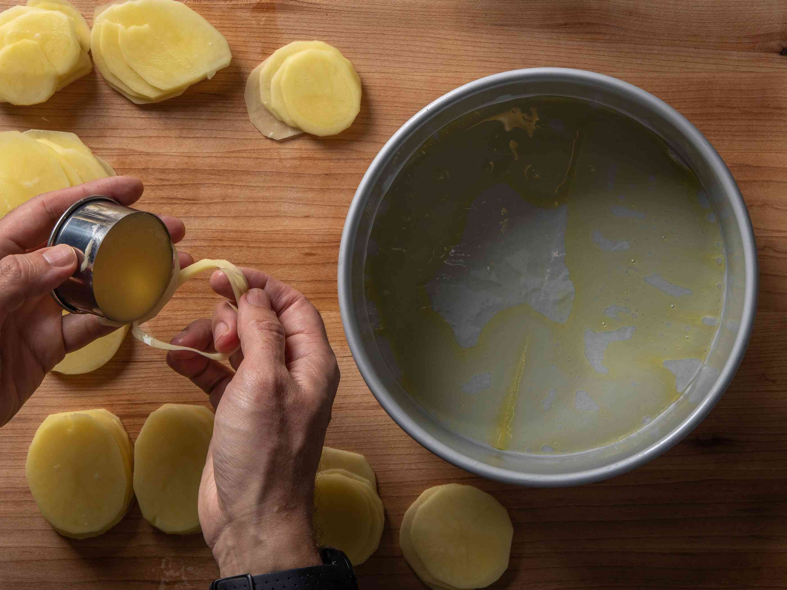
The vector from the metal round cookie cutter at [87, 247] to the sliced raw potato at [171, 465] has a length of 15.4 cm.
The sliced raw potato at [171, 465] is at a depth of 49.0 cm.
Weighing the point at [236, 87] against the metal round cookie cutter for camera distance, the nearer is the metal round cookie cutter.
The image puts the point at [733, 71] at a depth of 50.7 cm.
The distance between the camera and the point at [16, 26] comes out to 49.0 cm.
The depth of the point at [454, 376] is 46.8 cm.
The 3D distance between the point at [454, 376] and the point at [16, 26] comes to 32.6 cm.
